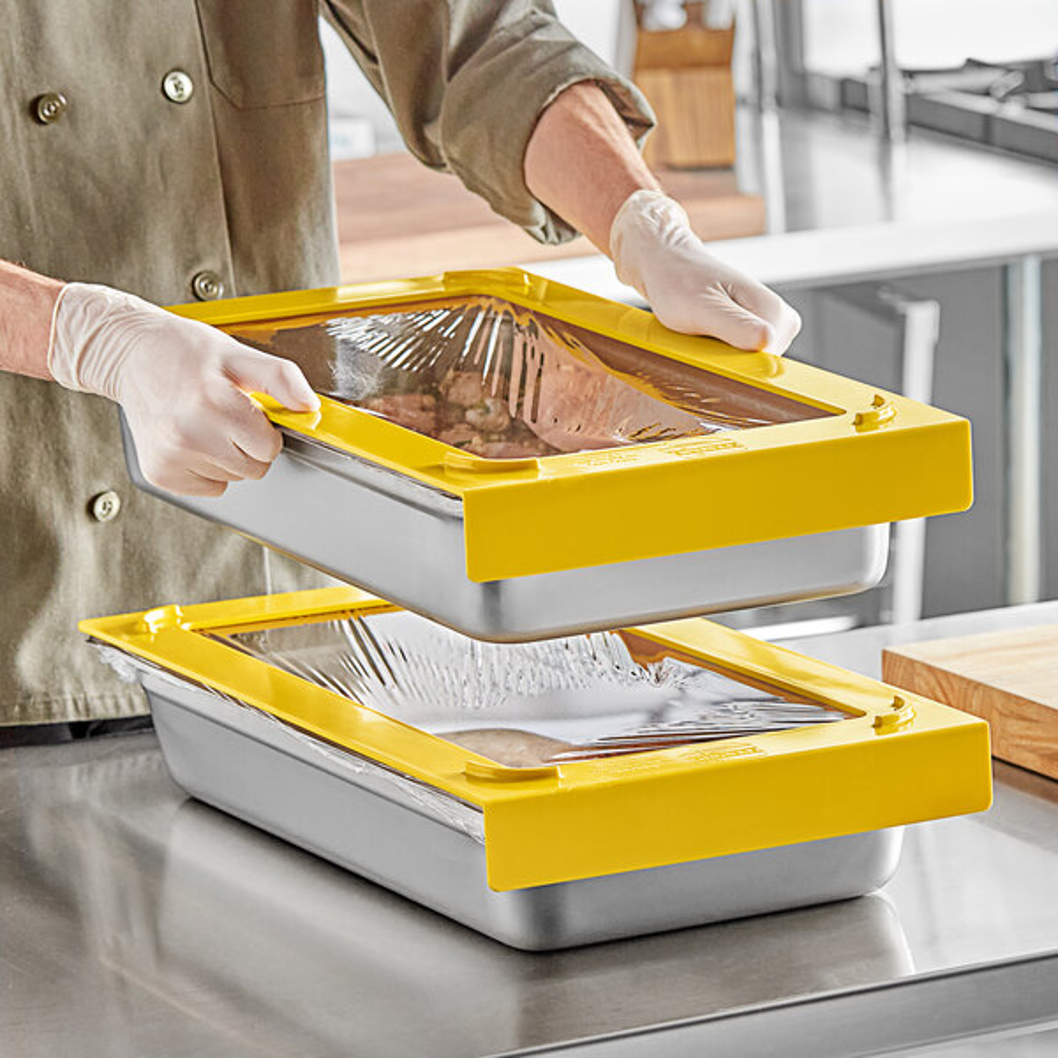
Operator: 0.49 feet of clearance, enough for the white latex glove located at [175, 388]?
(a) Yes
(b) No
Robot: (a)
